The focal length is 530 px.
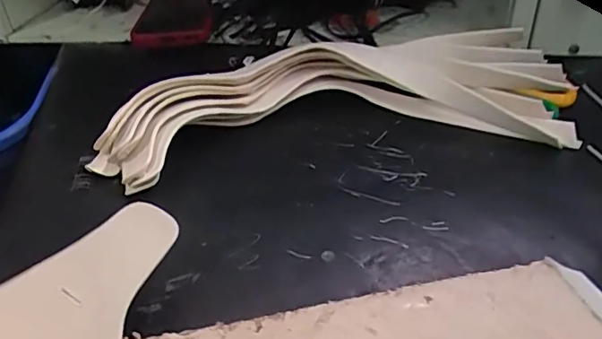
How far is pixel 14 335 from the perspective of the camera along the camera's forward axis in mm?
233

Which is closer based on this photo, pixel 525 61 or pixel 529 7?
pixel 525 61

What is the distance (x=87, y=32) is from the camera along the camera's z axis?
2.001 ft

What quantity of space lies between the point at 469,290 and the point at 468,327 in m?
0.03

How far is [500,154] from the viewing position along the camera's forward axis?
40.9cm

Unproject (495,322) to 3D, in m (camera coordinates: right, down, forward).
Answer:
(0.090, 0.071, 0.244)

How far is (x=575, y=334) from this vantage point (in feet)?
0.79

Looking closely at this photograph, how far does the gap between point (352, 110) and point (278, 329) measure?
0.815 ft

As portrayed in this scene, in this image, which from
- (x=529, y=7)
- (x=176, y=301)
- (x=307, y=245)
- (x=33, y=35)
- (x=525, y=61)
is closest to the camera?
(x=176, y=301)

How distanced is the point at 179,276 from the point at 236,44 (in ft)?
1.09

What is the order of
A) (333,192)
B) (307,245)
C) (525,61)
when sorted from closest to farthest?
(307,245)
(333,192)
(525,61)

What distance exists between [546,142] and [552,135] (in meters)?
0.01

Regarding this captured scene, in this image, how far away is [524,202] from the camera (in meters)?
0.35

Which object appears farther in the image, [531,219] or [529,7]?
[529,7]

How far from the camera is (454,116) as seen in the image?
1.425ft

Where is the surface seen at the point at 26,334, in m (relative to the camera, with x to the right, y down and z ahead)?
(-0.123, 0.073, 0.235)

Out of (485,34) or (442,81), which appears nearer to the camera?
(442,81)

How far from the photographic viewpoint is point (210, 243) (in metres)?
0.32

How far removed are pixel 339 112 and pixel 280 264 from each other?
0.589 ft

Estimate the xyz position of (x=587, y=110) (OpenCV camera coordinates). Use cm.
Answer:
(24.6, -5.0, 45.3)

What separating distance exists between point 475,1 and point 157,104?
48.2 centimetres

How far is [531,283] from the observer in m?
0.27

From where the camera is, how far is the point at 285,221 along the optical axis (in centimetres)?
33.9
